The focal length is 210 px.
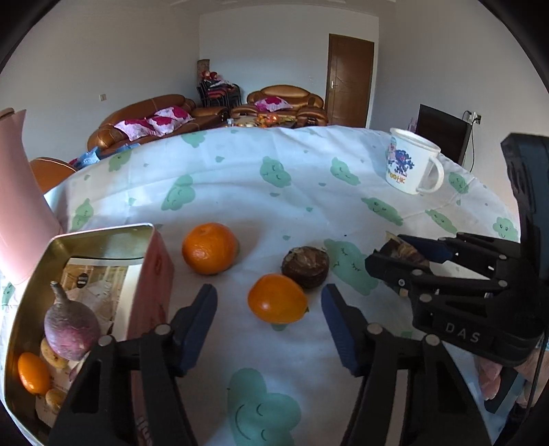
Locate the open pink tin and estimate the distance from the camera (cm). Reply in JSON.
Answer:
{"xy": [103, 237], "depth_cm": 15.3}

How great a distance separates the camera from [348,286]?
0.17m

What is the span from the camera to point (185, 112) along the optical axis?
2532 millimetres

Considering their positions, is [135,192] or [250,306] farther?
[135,192]

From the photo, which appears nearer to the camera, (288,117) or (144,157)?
(144,157)

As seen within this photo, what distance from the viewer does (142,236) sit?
0.16 metres

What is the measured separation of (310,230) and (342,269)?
0.06 metres

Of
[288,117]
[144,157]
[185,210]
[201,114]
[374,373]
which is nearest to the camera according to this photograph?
[374,373]

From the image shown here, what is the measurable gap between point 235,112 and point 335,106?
1984 millimetres

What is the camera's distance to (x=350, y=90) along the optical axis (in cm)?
311.0

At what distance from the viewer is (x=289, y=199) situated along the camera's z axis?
0.26 meters

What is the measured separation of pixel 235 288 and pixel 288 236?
0.08 m

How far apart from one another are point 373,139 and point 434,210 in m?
0.20

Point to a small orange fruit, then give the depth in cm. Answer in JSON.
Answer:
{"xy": [278, 298], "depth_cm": 13.0}

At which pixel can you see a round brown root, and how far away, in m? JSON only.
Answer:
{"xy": [305, 268], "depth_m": 0.159}

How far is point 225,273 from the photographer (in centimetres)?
17.8

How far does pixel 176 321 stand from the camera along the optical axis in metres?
0.08

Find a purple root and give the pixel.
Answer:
(72, 329)

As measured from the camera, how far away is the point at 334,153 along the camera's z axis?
1.112 ft

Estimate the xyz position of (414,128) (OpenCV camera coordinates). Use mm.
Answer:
(1441, -1046, 1501)

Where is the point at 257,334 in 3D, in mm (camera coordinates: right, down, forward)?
(-8, 71, 137)
